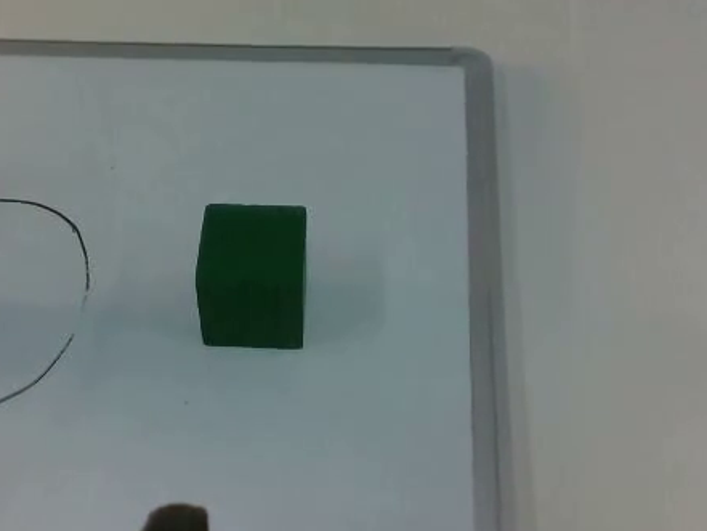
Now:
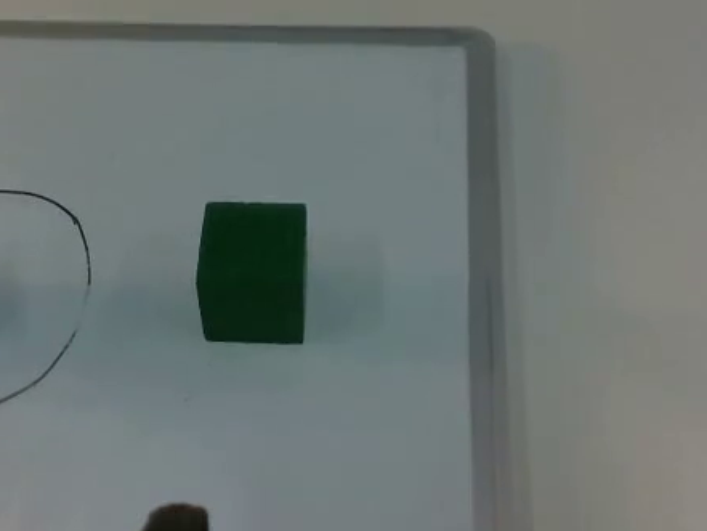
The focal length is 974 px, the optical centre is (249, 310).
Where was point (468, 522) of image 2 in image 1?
[470, 524]
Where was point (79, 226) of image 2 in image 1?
[78, 234]
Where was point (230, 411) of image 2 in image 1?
[228, 414]
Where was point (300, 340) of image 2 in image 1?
[299, 345]
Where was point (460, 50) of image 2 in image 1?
[459, 69]
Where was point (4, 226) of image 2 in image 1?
[2, 234]
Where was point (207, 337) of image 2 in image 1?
[206, 342]
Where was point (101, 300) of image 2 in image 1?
[99, 305]
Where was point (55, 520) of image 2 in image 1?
[49, 521]
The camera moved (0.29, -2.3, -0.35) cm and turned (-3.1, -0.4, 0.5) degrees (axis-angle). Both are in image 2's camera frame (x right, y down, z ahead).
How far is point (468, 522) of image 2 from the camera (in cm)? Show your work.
In image 1: (470, 524)
Lens distortion: small
With the camera's turn undone = (470, 524) rotated by (3.1, 0.4, -0.5) degrees = (476, 468)
Shift in y = 468 − 522 = -54 px
Pixels from centre = 468 − 310 = 158 px
Depth = (focal length × move down − pixels from centre × move ahead) ÷ shift = (974 × (-2.3) − 158 × (-0.35)) ÷ (-54) = (-2240.2 − (-55.3)) ÷ (-54) = -2184.9 ÷ (-54) = 40.5 cm
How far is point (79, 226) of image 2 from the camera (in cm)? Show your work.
In image 1: (78, 234)
Lens distortion: small
With the camera's turn undone = (78, 234) rotated by (3.1, 0.4, -0.5) degrees = (83, 182)
Shift in y = 182 − 226 = -44 px
Pixels from centre = 182 − 310 = -128 px
Depth = (focal length × move down − pixels from centre × move ahead) ÷ shift = (974 × (-2.3) − (-128) × (-0.35)) ÷ (-44) = (-2240.2 − 44.8) ÷ (-44) = -2285 ÷ (-44) = 51.9 cm
